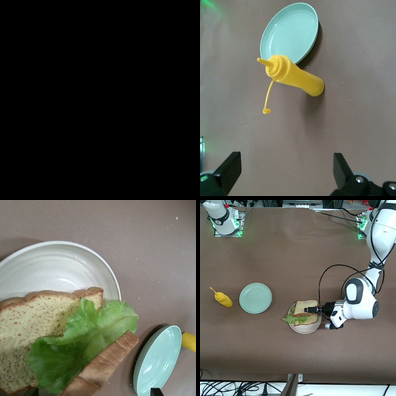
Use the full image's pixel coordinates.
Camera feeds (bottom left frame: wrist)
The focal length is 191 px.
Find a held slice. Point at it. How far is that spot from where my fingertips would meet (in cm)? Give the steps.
Where the fingertips would meet: at (95, 392), depth: about 16.4 cm
Held slice: at (86, 386), depth: about 14.6 cm
Forward = object depth - fingertip depth = 14.6 - 16.4 = -1.8 cm
Right of the fingertips: about -0.5 cm
Down from the fingertips: about -1.1 cm
Straight-line distance = sqrt(forward^2 + right^2 + down^2) = sqrt((-1.8)^2 + (-0.5)^2 + (-1.1)^2) = 2.2 cm
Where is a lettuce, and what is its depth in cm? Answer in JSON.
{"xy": [77, 345], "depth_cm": 22.1}
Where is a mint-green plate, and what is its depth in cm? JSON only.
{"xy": [157, 362], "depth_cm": 51.6}
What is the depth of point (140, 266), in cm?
34.0
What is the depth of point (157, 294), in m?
0.415
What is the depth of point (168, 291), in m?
0.447
